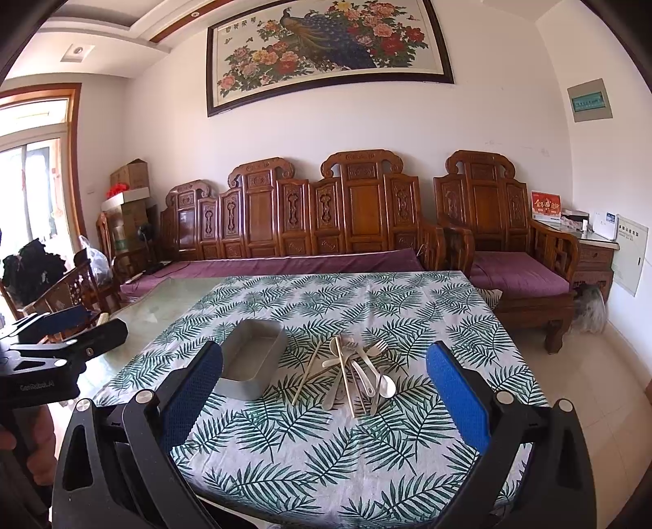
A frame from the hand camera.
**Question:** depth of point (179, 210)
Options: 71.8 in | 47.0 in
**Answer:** 71.8 in

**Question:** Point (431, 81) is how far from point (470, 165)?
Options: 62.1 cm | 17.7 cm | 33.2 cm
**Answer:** 62.1 cm

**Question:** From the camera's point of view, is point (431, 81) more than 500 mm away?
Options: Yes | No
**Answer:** Yes

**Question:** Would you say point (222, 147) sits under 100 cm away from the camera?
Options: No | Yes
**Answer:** No

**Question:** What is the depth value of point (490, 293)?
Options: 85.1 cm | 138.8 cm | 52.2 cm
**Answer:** 85.1 cm

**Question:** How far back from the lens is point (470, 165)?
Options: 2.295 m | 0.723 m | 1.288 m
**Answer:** 1.288 m

